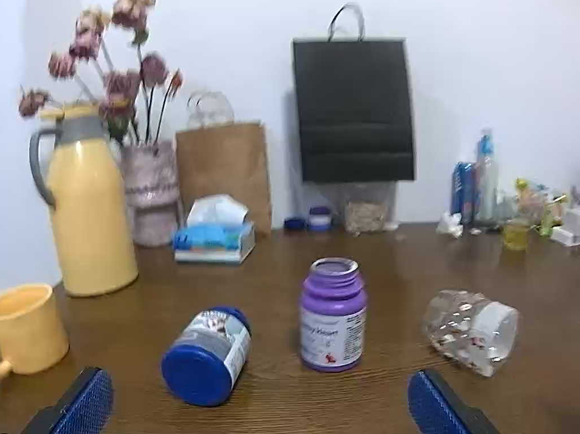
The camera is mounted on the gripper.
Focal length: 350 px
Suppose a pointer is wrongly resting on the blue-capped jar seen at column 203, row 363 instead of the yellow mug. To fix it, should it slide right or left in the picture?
left
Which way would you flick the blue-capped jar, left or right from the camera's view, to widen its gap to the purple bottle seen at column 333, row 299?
left
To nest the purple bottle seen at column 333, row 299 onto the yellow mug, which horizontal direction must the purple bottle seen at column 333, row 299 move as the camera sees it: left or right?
left
